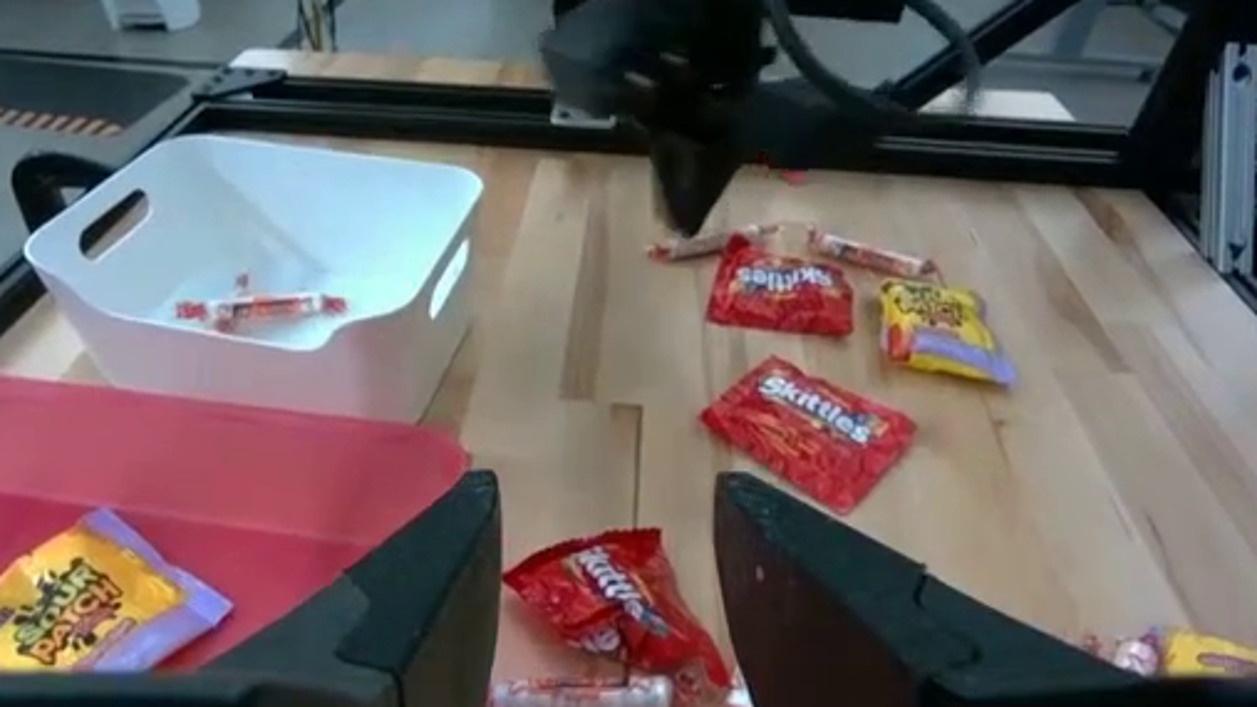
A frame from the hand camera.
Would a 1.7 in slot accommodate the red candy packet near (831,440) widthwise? No
